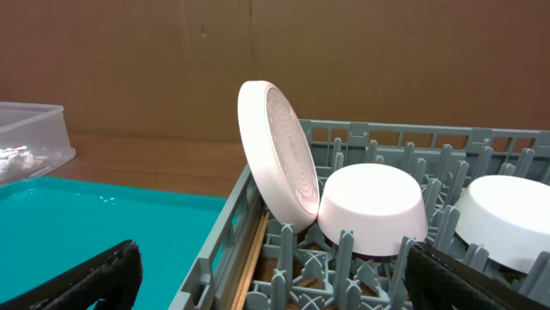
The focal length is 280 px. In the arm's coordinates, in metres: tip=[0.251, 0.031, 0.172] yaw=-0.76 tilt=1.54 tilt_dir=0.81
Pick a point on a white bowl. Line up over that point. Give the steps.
White bowl: at (371, 201)
Where the gripper would land: below the picture
Gap right in the picture ≈ 0.097 m
Gap up in the picture ≈ 0.156 m
Picture right, in the arm's axes = (cos(yaw), sin(yaw)) = (cos(-0.76), sin(-0.76)) = (0.725, -0.689)
Picture up, in the arm's axes = (-sin(yaw), cos(yaw)) = (0.689, 0.725)
Move = gap right × picture right + gap up × picture up = 0.097 × (0.725, -0.689) + 0.156 × (0.689, 0.725) = (0.178, 0.046) m
Goal = tip + move = (0.251, 0.031) + (0.178, 0.046) = (0.429, 0.077) m
Length of the move = √(0.178² + 0.046²) = 0.184 m
Lined up already (within 0.02 m)? 0.184 ≥ 0.02, so no
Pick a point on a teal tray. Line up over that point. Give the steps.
Teal tray: at (67, 218)
Where the gripper would land: below the picture
Gap right in the picture ≈ -0.299 m
Gap up in the picture ≈ 0.247 m
Picture right, in the arm's axes = (cos(yaw), sin(yaw)) = (cos(-0.76), sin(-0.76)) = (0.725, -0.689)
Picture up, in the arm's axes = (-sin(yaw), cos(yaw)) = (0.689, 0.725)
Move = gap right × picture right + gap up × picture up = -0.299 × (0.725, -0.689) + 0.247 × (0.689, 0.725) = (-0.047, 0.385) m
Goal = tip + move = (0.251, 0.031) + (-0.047, 0.385) = (0.204, 0.416) m
Length of the move = √((-0.047)² + 0.385²) = 0.388 m
Lined up already (within 0.02 m)? 0.388 ≥ 0.02, so no
